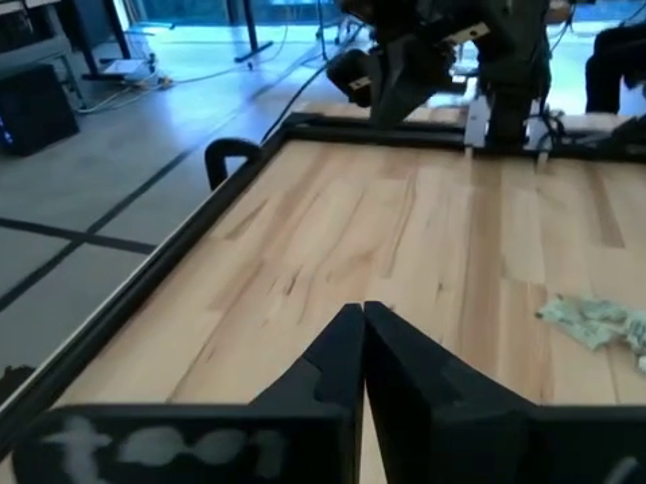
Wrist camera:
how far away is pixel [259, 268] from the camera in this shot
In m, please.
Approximately 0.500m.
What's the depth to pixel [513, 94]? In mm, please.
632mm.
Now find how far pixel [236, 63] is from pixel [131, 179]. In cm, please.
About 247.2cm apart.
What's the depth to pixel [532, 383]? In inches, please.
Looks like 13.9in.
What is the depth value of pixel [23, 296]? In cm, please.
Depth: 187.1cm.
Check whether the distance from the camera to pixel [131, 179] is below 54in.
no
